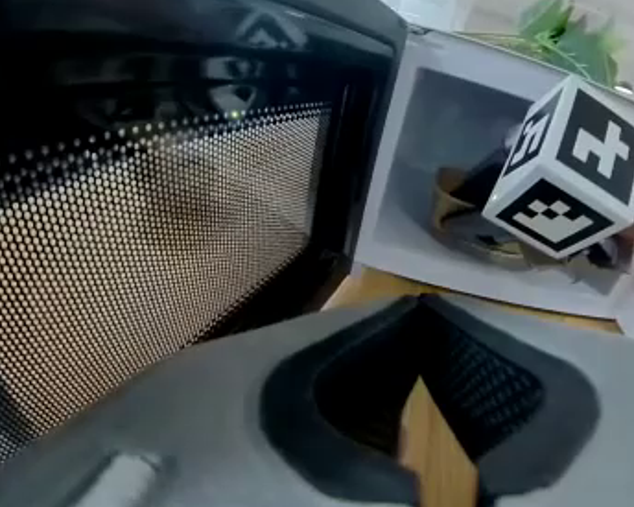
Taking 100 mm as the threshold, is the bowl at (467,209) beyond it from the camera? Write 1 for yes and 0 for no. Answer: 1
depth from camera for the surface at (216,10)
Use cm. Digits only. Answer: 5.7
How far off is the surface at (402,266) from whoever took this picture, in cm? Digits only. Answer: 29.1
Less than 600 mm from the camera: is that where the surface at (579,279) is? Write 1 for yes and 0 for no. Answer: 1
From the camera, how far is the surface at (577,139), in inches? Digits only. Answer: 3.3
